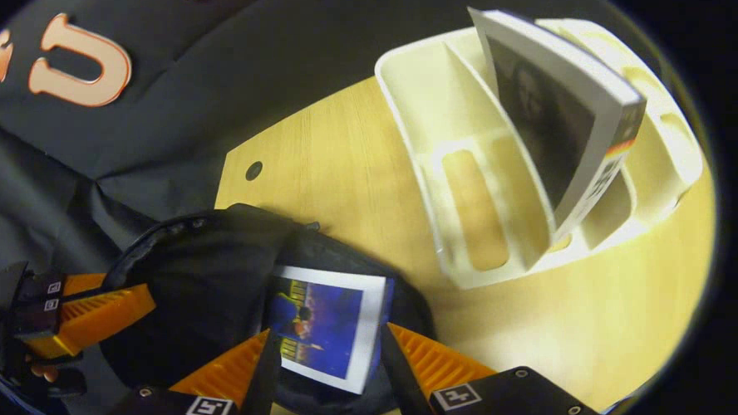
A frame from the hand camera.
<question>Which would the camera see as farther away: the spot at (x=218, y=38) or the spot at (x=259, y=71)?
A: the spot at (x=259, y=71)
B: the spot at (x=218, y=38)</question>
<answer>A</answer>
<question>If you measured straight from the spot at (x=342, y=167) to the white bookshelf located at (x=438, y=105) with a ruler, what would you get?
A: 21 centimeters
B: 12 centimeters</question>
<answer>A</answer>
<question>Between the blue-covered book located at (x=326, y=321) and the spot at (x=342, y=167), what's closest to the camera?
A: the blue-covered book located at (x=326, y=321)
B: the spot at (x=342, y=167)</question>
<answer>A</answer>
